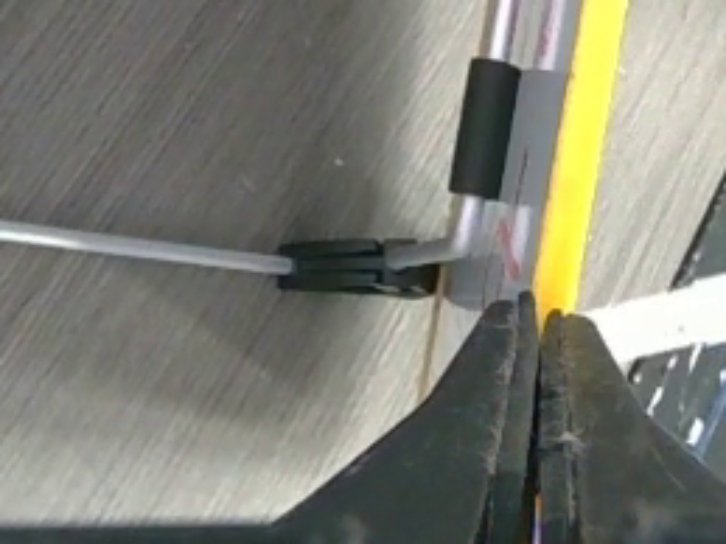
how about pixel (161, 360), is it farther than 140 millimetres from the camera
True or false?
True.
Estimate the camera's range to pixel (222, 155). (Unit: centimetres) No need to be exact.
33 centimetres.
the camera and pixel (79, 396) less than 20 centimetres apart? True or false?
False.
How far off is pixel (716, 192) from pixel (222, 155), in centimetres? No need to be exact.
25 centimetres.
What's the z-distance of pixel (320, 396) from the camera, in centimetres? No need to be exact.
37 centimetres.
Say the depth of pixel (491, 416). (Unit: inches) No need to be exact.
4 inches.
